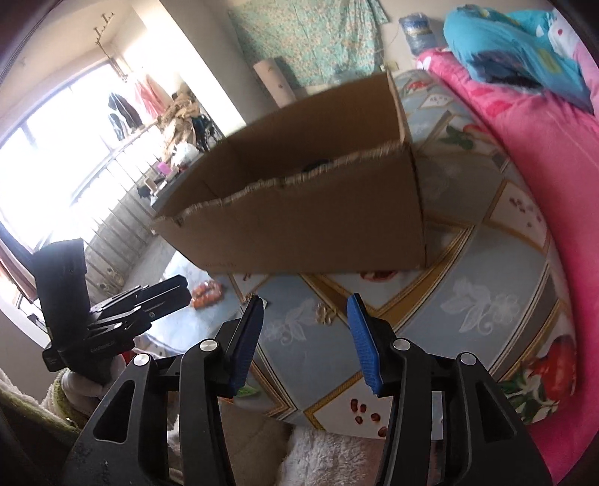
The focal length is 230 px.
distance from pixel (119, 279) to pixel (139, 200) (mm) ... 902
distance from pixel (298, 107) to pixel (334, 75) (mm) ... 1771
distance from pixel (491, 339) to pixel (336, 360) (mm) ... 125
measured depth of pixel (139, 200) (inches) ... 82.6
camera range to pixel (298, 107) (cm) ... 30.7
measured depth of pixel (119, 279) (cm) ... 187.3
